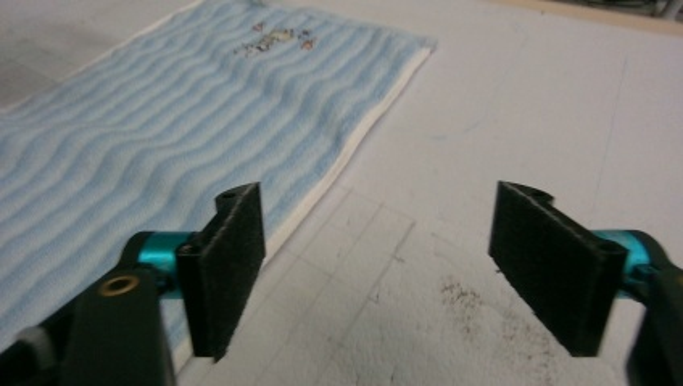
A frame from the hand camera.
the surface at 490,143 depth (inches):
8.3
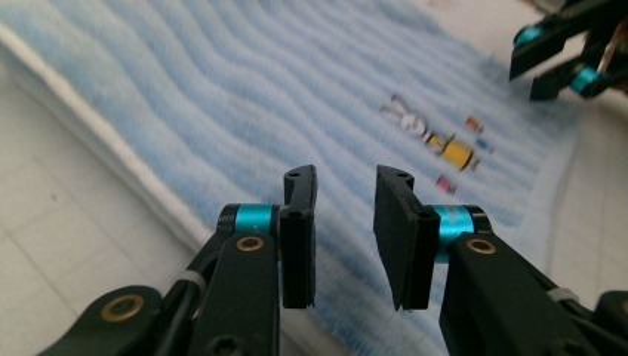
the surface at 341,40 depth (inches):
9.2
